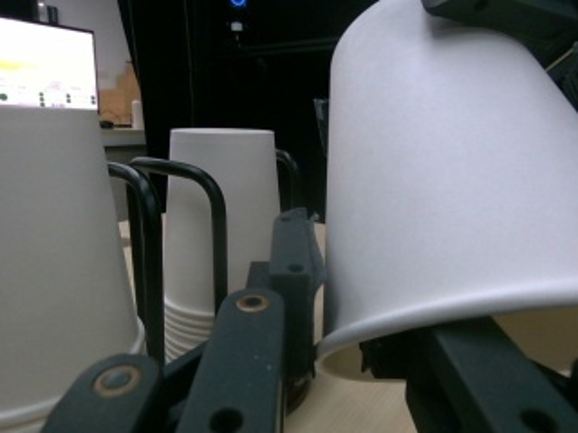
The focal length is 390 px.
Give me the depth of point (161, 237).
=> 5.7 inches
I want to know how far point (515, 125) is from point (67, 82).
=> 77.5 inches
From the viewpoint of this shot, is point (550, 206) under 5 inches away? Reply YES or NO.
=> YES
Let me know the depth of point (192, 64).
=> 49.9 inches
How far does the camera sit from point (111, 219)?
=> 5.5 inches
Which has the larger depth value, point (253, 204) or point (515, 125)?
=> point (253, 204)
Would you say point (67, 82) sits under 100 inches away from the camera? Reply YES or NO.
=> YES
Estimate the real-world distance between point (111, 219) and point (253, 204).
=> 2.9 inches
